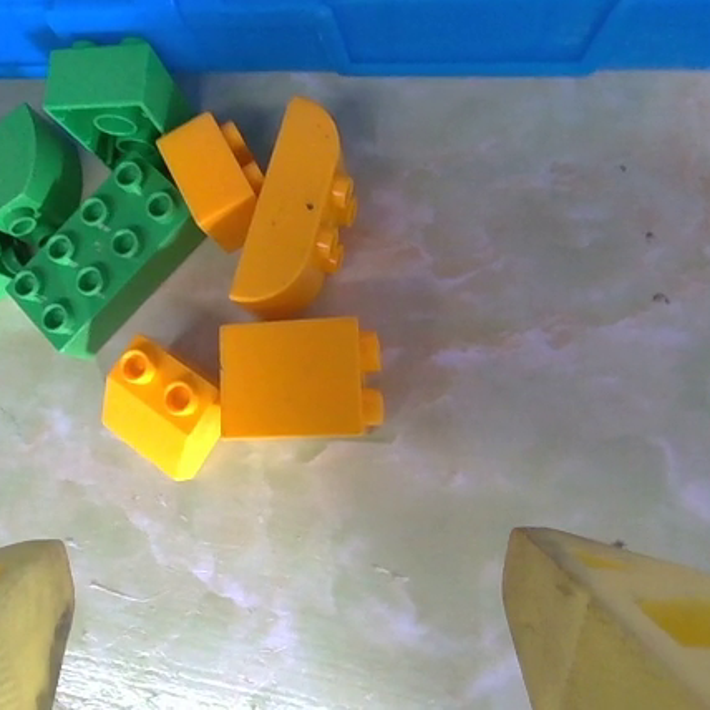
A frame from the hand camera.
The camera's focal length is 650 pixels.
Q1. After a 6 inches push forward along its pointing axis, is the end effector still shy of the bright blue plastic tray at (455, 22)? Write 1 for yes and 0 for no.
A1. 0

Q2. After a 5 inches push forward along its pointing axis, is the end effector still shy of the squarish yellow-orange plastic brick at (296, 377)? Write 1 for yes and 0 for no.
A2. 0

Q3. Seen from my wrist camera, is the bright blue plastic tray at (455, 22) above or below my line, and how far, in inches? A rough figure will do. Use signs: + is up.
A3. 3

